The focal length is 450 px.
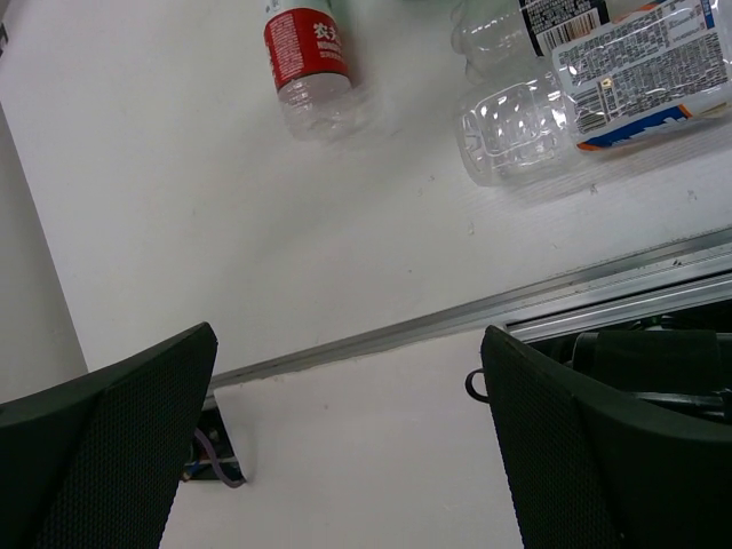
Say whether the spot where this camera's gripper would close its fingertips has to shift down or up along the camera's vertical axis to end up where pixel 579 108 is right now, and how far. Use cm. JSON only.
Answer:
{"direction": "up", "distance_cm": 11.1}

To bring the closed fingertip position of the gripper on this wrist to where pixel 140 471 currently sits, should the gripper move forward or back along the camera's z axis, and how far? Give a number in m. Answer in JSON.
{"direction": "back", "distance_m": 0.049}

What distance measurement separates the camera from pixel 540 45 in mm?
261

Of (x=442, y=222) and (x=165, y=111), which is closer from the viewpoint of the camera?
(x=442, y=222)

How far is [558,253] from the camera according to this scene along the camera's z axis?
320 millimetres

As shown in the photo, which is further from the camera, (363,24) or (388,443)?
(388,443)

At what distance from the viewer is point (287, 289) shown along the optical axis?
484 millimetres

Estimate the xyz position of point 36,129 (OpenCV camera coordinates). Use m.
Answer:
(-0.568, -0.261, 0.761)

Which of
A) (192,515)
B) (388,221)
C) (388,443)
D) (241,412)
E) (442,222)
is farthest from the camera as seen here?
(192,515)

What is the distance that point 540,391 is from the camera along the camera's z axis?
9.8cm

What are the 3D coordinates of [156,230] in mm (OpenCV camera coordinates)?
(-287, -70, 609)

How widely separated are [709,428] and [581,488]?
0.02 m

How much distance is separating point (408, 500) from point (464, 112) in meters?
0.36

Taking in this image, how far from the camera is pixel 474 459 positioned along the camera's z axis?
387 mm

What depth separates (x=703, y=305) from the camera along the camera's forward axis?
0.27 m

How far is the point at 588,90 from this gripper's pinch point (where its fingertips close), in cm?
19.3

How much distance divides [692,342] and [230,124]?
0.46 m

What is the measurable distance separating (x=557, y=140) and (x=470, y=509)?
32.0cm

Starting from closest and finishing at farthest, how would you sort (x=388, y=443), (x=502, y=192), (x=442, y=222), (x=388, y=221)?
(x=502, y=192) < (x=442, y=222) < (x=388, y=221) < (x=388, y=443)

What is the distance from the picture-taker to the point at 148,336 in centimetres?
67.5

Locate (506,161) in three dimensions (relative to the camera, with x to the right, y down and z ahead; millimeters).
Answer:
(85, -73, 271)

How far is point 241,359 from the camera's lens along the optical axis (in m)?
0.55

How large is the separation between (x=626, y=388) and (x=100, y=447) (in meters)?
0.19

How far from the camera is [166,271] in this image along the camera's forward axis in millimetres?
613

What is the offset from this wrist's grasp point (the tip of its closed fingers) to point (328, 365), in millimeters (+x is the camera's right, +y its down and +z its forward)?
(-33, 71, 316)

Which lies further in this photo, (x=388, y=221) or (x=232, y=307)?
(x=232, y=307)

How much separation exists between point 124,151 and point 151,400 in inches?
24.48
